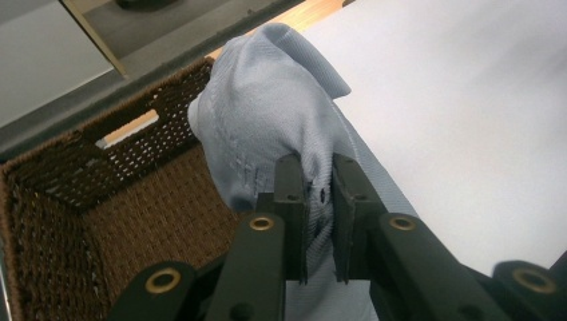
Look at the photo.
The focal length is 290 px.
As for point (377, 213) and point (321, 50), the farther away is point (321, 50).
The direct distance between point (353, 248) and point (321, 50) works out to 0.490 m.
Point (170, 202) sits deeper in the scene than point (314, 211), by 0.297 m.
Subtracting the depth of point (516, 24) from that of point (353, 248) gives -0.421 m.
